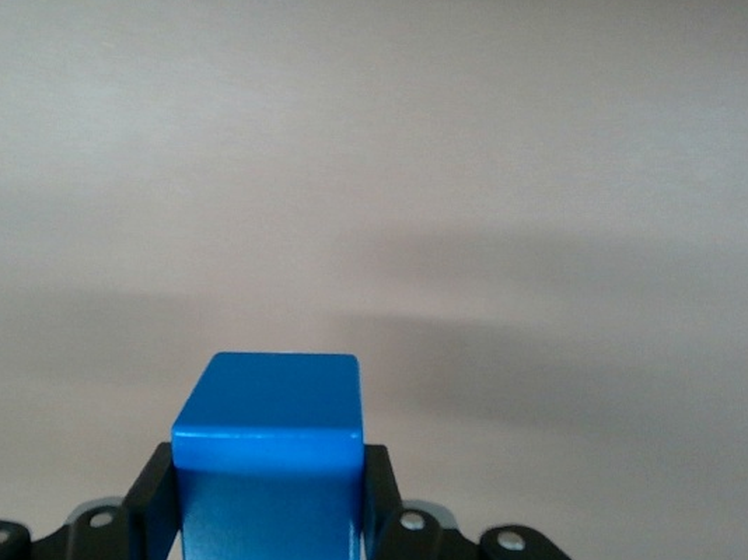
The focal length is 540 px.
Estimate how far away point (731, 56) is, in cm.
29.1
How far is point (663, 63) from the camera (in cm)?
29.5
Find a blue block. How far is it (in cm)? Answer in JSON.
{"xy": [269, 487], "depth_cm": 13.9}
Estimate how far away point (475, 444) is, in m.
0.346
